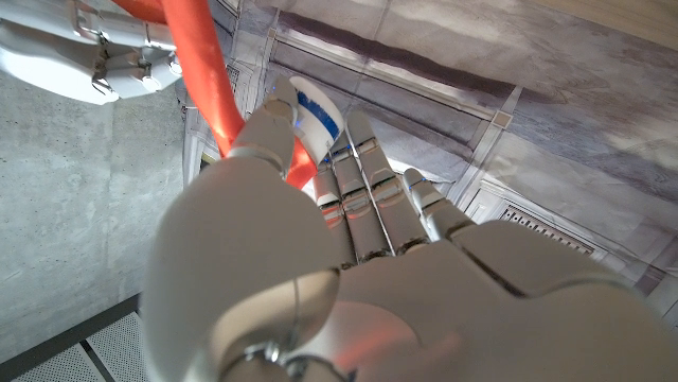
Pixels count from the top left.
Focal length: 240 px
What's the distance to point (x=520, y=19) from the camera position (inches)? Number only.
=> 16.8
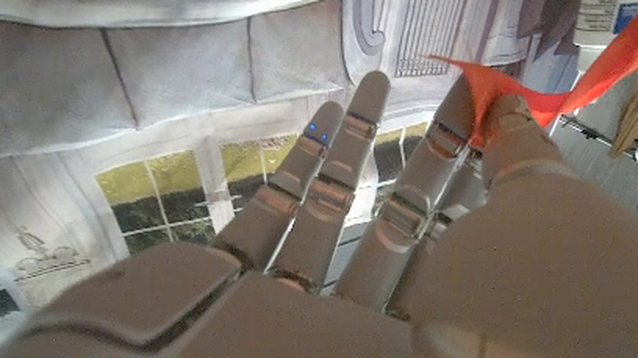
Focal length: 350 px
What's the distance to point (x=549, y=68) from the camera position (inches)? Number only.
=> 38.2
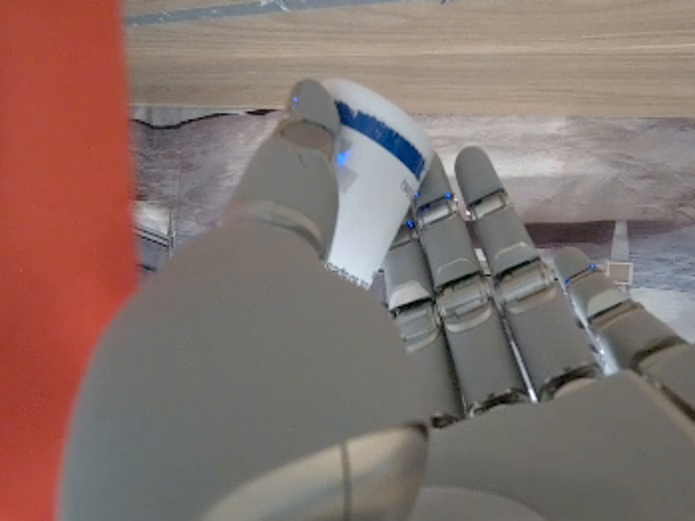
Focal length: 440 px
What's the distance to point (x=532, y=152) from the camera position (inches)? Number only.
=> 21.9
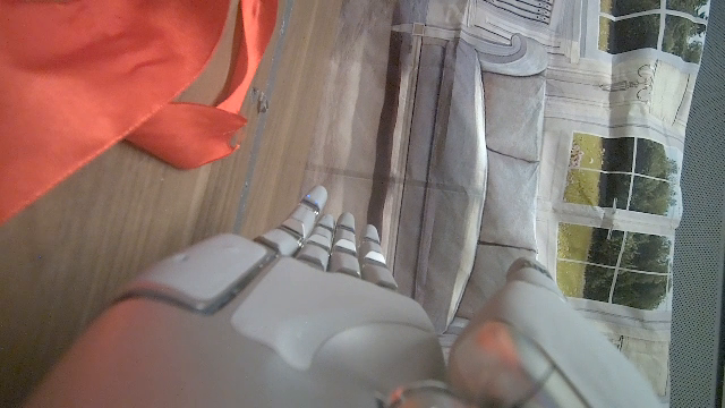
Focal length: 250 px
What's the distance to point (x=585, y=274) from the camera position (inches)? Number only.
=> 22.4
